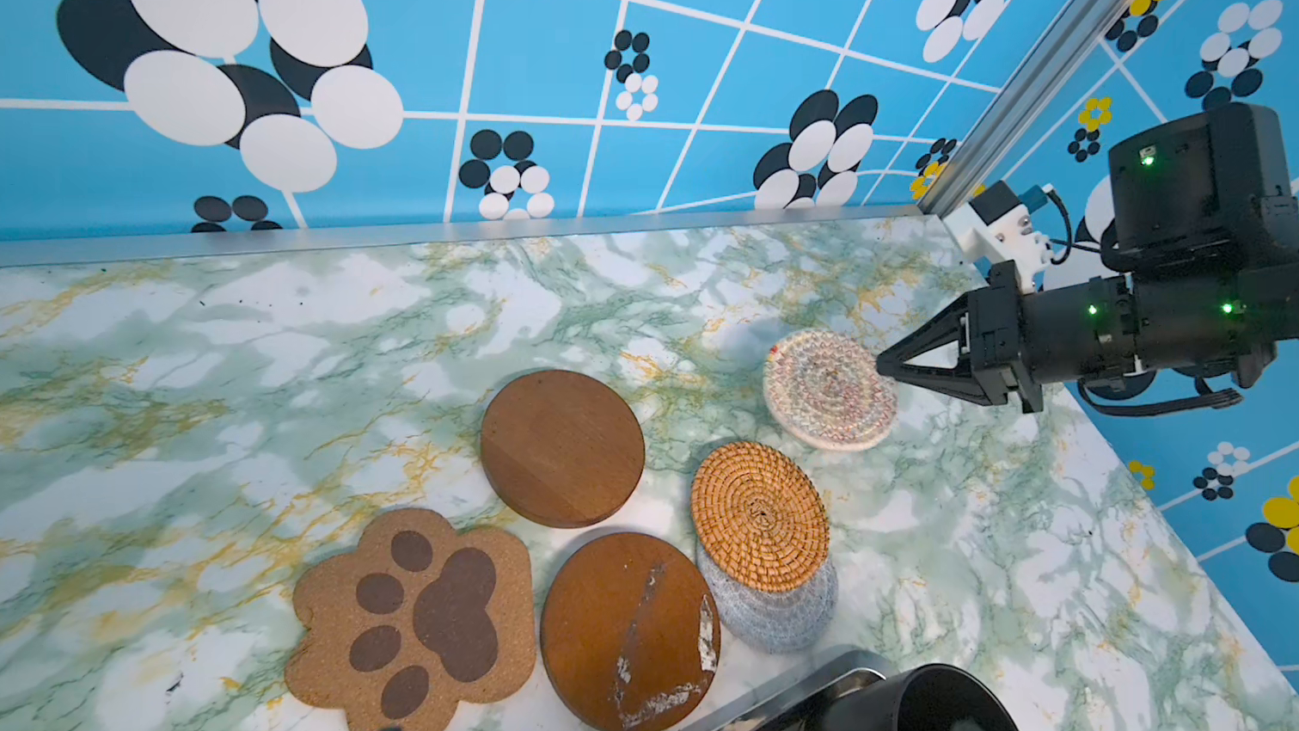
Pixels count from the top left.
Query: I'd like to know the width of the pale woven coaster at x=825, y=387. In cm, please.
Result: 10.1
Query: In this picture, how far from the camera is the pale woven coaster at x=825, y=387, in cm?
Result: 43.8
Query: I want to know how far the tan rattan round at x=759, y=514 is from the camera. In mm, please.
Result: 414
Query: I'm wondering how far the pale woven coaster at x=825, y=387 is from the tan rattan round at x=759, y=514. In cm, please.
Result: 10.4
